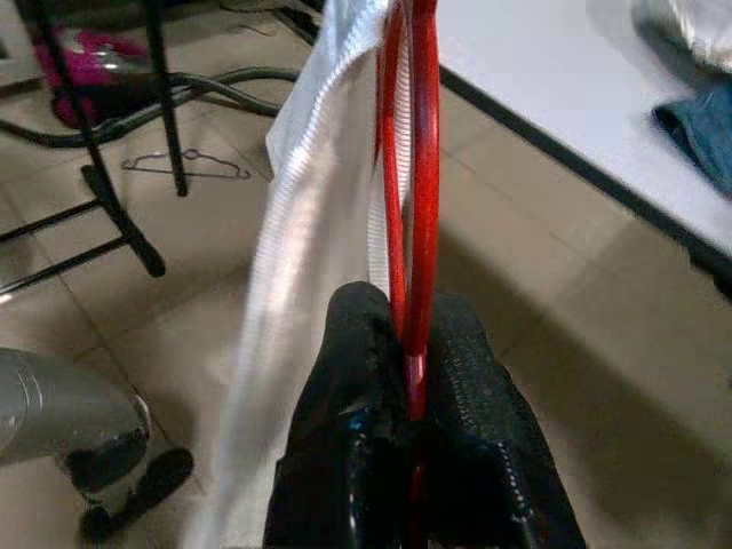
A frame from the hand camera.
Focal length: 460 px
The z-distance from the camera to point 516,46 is 403 millimetres.
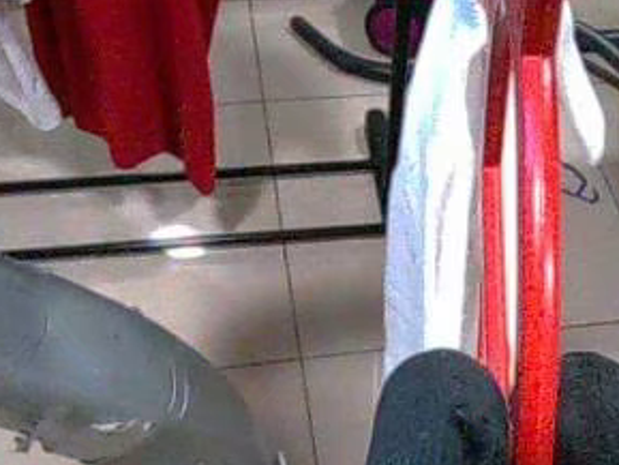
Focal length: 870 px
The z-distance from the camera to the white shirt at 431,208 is 135 millimetres.
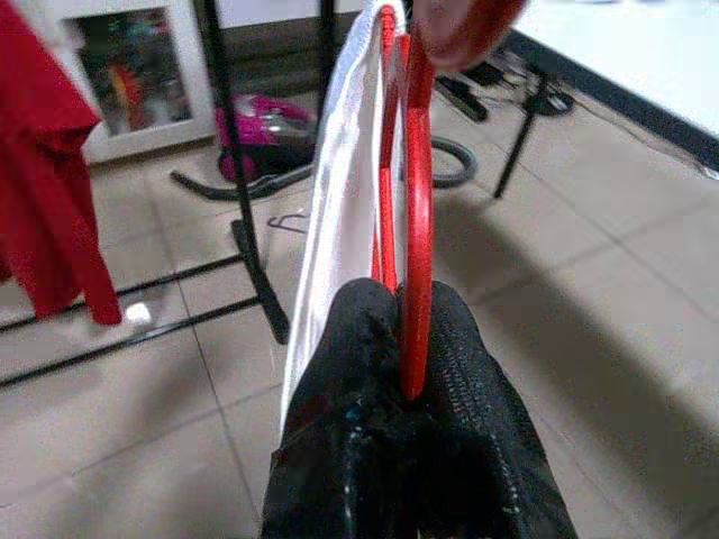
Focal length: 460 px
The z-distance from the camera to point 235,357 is 922 millimetres.
